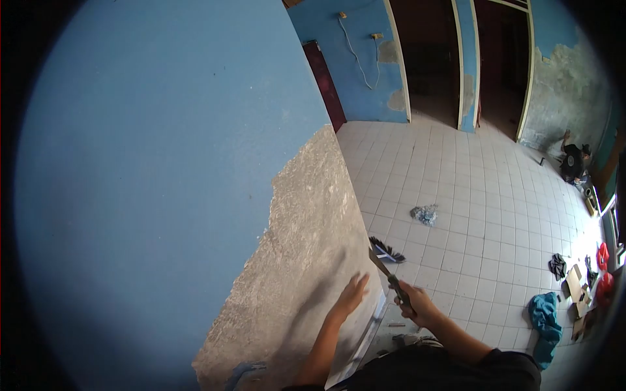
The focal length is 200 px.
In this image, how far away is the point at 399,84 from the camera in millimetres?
2538

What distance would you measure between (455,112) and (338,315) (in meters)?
3.310

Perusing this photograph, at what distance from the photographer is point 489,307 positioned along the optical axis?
43.06 inches

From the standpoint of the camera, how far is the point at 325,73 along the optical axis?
2.630 metres

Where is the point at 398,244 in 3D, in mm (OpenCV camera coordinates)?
(729, 447, 1830)

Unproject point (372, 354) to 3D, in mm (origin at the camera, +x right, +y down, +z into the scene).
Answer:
(326, 1036, 1013)

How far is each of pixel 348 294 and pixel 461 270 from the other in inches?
64.90

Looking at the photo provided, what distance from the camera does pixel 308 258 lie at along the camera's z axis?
0.373 meters

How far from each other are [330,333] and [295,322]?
0.290ft

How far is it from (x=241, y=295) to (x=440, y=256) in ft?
6.079

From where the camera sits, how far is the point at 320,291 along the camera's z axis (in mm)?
449

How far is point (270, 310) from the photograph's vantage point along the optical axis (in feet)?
0.980

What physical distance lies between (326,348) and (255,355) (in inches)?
5.71

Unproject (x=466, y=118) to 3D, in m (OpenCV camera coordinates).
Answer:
(2.201, -1.227, 2.332)

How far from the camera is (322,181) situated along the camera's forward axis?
1.188 feet

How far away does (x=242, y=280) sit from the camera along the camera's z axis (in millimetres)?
238

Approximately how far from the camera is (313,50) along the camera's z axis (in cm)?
229.8
